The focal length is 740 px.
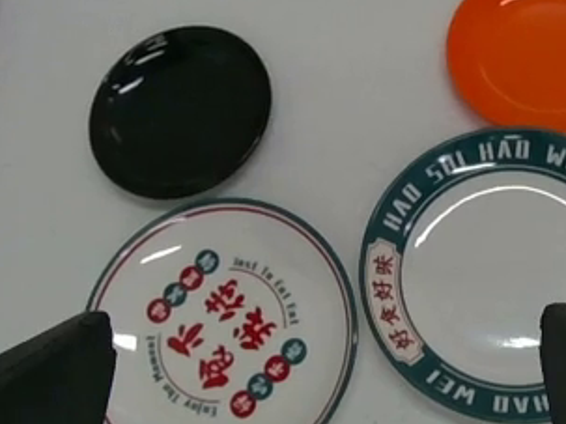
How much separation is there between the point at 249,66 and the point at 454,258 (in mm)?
222

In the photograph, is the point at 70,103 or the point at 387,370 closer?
the point at 387,370

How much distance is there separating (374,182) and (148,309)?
0.620 feet

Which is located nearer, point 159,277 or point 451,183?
point 451,183

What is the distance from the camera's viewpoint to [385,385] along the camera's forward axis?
1.583 feet

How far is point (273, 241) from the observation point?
541 millimetres

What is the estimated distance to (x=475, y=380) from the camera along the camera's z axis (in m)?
0.463

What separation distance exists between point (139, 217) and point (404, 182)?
208 mm

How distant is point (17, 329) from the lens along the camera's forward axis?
1.876ft

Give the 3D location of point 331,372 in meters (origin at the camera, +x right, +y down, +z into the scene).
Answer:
(0.033, 0.108, 0.495)

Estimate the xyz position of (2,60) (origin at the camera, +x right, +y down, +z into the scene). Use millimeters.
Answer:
(-244, -132, 671)

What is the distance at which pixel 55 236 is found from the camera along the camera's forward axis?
23.31 inches

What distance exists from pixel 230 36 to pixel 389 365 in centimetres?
28.7

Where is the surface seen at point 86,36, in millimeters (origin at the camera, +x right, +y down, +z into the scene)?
(-168, -151, 656)

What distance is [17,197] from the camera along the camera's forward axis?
61.6cm

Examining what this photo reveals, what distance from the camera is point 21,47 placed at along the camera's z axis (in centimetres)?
67.1

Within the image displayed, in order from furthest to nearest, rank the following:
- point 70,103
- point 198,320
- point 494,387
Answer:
point 70,103, point 198,320, point 494,387

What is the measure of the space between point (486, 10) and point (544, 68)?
0.064 metres

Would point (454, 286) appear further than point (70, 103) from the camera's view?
No

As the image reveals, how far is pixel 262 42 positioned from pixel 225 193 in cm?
13.3

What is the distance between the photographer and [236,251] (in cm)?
54.6

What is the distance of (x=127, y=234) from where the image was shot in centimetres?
57.7

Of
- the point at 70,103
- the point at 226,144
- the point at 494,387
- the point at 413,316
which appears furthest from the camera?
the point at 70,103
